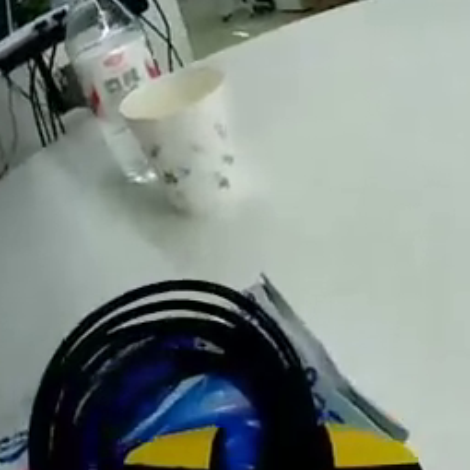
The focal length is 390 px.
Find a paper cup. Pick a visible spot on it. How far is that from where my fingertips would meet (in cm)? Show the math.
Where the fingertips would meet: at (291, 412), depth ≈ 12.8 cm
Paper cup: at (177, 117), depth ≈ 19.2 cm
Forward = object depth − fingertip depth = 19.2 − 12.8 = 6.4 cm
Right of the fingertips ≈ -5.4 cm
Down from the fingertips ≈ -12.7 cm
Straight-line distance = √(forward² + right² + down²) = √(6.4² + (-5.4)² + (-12.7)²) = 15.2 cm
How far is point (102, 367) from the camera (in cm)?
14.3
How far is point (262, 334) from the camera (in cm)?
14.0
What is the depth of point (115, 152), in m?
0.28
